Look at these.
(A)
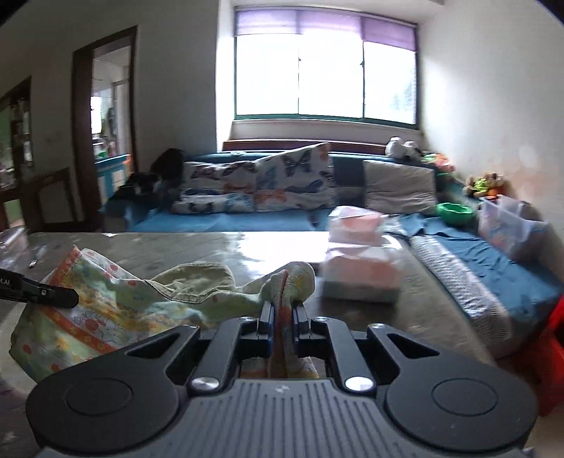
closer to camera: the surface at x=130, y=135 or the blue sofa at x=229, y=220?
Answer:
The blue sofa at x=229, y=220
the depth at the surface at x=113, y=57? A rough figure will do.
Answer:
9 ft
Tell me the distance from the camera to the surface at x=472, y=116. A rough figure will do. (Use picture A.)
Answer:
5 ft
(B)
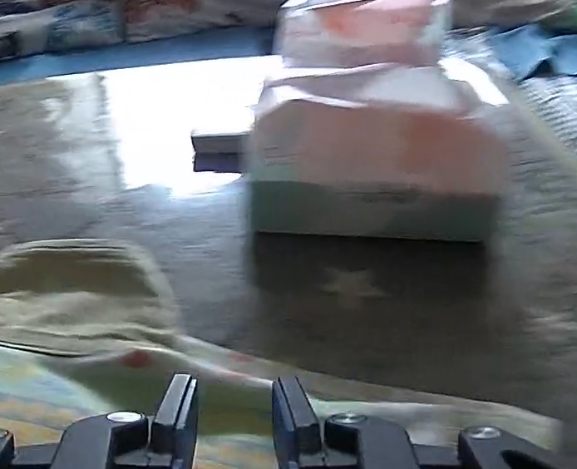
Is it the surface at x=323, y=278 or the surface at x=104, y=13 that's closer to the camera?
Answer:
The surface at x=323, y=278
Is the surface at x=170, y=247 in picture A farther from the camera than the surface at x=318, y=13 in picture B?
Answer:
Yes
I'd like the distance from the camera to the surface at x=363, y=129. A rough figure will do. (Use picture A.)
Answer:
8 ft
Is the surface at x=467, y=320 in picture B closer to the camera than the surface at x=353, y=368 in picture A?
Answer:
No
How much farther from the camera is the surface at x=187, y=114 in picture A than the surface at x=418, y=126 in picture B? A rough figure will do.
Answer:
5 ft
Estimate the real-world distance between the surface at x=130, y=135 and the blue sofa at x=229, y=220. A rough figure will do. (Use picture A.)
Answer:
5 ft
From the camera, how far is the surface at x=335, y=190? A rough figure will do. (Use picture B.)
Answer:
1 ft
